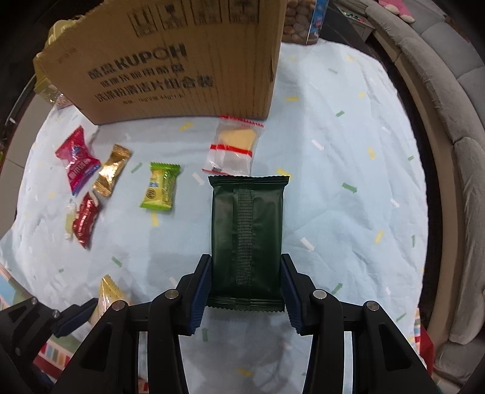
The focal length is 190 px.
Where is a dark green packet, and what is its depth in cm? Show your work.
Position in the image: (246, 204)
Edges: (211, 243), (281, 243)
Size in pixels = 281 - 211 = 70 px
Real size: about 4.4 cm
Depth = focal length * real size / size in pixels = 190 * 4.4 / 70 = 11.9 cm
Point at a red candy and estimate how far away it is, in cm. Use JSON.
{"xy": [88, 211], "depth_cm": 14.3}
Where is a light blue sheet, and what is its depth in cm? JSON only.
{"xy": [359, 244], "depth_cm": 14.7}
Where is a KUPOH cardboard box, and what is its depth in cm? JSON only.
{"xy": [169, 59], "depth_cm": 9.6}
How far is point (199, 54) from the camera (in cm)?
9.3
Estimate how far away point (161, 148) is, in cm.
16.9
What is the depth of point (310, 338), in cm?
13.2
